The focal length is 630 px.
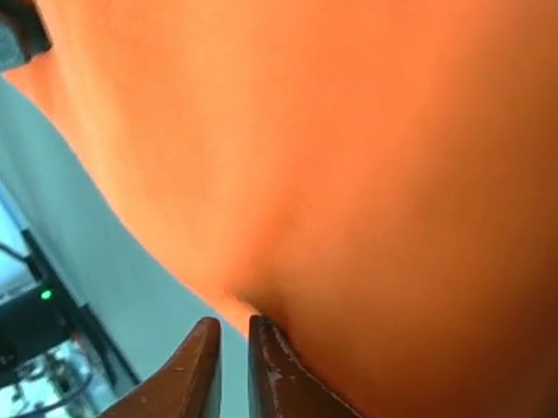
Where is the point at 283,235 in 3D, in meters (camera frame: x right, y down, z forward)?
(0.001, 0.005, 0.122)

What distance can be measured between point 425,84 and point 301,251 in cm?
4.8

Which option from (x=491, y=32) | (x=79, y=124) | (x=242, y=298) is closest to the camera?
(x=491, y=32)

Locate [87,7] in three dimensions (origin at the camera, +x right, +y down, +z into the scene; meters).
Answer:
(-0.045, -0.047, 0.147)

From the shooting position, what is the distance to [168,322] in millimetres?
289

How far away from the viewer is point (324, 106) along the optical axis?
0.320 feet

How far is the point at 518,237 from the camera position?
0.079 m

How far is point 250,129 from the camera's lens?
4.62 inches

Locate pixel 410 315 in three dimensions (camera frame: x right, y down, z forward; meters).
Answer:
(0.021, 0.017, 0.101)

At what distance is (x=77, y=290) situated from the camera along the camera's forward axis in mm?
530

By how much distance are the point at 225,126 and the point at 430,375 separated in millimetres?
60

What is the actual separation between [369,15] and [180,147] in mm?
70

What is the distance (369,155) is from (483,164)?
2.0 cm

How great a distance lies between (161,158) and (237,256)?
32 millimetres

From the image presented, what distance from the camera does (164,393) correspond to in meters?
0.094

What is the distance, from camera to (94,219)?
0.327 m

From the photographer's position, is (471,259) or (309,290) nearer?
(471,259)

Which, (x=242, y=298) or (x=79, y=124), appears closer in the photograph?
(x=242, y=298)

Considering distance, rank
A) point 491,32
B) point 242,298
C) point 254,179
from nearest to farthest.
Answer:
1. point 491,32
2. point 254,179
3. point 242,298

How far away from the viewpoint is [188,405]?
0.089m

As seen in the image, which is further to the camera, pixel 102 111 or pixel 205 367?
pixel 102 111

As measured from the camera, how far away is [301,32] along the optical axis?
9.4cm
